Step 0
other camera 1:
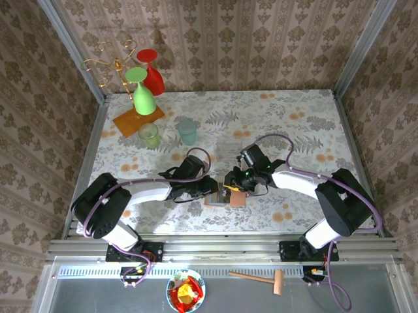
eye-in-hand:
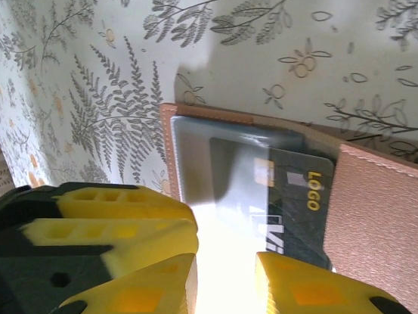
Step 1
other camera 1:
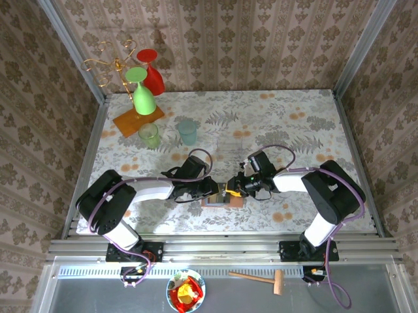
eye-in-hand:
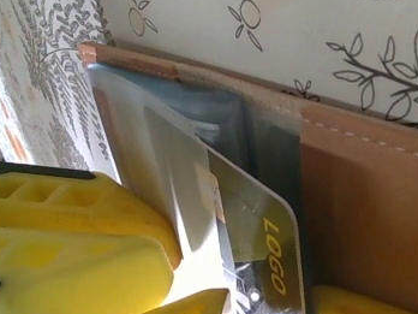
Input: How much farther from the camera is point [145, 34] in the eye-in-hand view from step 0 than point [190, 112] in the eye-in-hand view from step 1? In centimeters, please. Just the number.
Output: 6.5
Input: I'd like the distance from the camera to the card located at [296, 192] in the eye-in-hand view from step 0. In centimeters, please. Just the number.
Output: 11.3
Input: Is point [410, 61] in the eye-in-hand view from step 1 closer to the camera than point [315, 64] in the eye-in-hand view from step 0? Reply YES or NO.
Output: YES
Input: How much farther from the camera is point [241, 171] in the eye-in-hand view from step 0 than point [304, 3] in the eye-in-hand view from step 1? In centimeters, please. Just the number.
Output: 5.7
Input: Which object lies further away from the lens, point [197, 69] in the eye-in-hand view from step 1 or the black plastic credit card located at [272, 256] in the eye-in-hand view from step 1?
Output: point [197, 69] in the eye-in-hand view from step 1
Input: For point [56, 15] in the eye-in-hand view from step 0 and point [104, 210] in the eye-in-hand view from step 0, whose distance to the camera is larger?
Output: point [56, 15] in the eye-in-hand view from step 0
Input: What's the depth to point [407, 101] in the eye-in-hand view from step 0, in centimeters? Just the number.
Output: 8.5
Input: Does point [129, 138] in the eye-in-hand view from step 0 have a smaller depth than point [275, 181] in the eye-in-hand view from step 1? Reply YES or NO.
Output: NO
